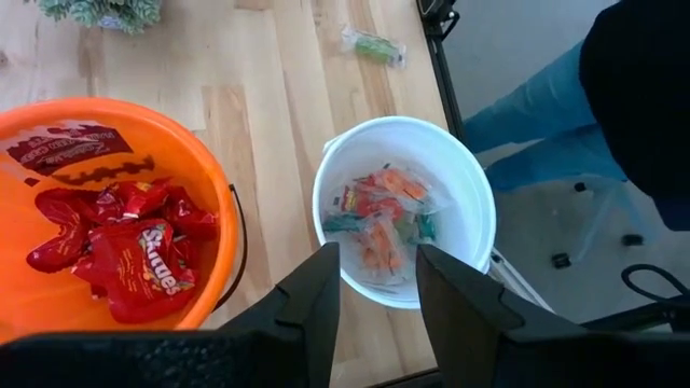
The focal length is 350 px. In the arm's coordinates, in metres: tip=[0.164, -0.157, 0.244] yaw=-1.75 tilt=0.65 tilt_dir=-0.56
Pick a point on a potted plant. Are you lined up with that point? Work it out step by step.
Potted plant: at (125, 15)
Spot straight below the gripper: (291, 276)
Error right in the picture ≈ -0.153 m
Error up in the picture ≈ 0.208 m
Picture right, in the arm's axes = (cos(yaw), sin(yaw)) = (cos(-1.75), sin(-1.75)) = (-0.178, -0.984)
Picture up, in the arm's axes = (-sin(yaw), cos(yaw)) = (0.984, -0.178)
Move = error right × picture right + error up × picture up = -0.153 × (-0.178, -0.984) + 0.208 × (0.984, -0.178) = (0.232, 0.114) m
Goal = tip + move = (0.164, -0.157) + (0.232, 0.114) = (0.396, -0.043) m
Distance to move = √(0.232² + 0.114²) = 0.258 m
Lined up (within 0.02 m)? 0.258 ≥ 0.02, so no
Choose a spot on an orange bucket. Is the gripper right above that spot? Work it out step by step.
Orange bucket: at (140, 147)
Spot straight below the gripper: (291, 276)
Error right in the picture ≈ -0.122 m
Error up in the picture ≈ 0.089 m
Picture right, in the arm's axes = (cos(yaw), sin(yaw)) = (cos(-1.75), sin(-1.75)) = (-0.178, -0.984)
Picture up, in the arm's axes = (-sin(yaw), cos(yaw)) = (0.984, -0.178)
Move = error right × picture right + error up × picture up = -0.122 × (-0.178, -0.984) + 0.089 × (0.984, -0.178) = (0.109, 0.104) m
Goal = tip + move = (0.164, -0.157) + (0.109, 0.104) = (0.273, -0.053) m
Distance to move = √(0.109² + 0.104²) = 0.151 m
Lined up (within 0.02 m)? 0.151 ≥ 0.02, so no
